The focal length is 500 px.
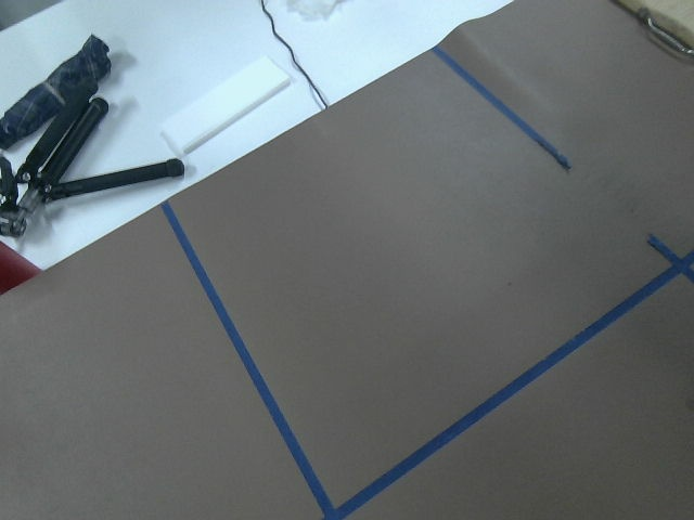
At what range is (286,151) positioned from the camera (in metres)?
0.618

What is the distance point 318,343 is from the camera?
49.9 centimetres

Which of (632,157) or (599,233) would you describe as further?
(632,157)

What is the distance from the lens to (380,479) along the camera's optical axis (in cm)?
43.5

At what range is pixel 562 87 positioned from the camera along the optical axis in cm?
61.0

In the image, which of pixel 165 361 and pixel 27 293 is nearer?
pixel 165 361

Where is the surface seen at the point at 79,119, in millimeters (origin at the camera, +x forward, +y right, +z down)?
(798, -424, -227)

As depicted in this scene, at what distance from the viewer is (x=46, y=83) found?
817 millimetres

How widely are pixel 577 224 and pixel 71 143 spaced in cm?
72.9

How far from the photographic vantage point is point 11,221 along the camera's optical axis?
0.699 metres

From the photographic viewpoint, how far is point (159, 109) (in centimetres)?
82.8

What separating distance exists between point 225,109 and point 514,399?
0.612m

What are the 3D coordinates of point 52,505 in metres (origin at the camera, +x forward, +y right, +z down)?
(0.460, -0.271, 0.223)

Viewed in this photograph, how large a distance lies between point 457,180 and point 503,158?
0.060m

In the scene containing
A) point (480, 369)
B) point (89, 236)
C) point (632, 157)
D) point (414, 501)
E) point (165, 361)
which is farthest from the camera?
point (89, 236)

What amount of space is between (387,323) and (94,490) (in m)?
0.312

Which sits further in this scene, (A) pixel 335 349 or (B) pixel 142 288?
(B) pixel 142 288

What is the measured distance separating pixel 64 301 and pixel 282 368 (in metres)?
0.267

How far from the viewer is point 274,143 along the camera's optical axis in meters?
0.626

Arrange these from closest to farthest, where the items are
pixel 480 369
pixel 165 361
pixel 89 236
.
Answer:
pixel 480 369 < pixel 165 361 < pixel 89 236

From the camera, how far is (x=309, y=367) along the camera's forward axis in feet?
1.603

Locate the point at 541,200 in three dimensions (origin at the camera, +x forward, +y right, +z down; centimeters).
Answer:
(54.1, 20.8, -6.7)

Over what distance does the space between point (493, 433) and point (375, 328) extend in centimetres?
14.3
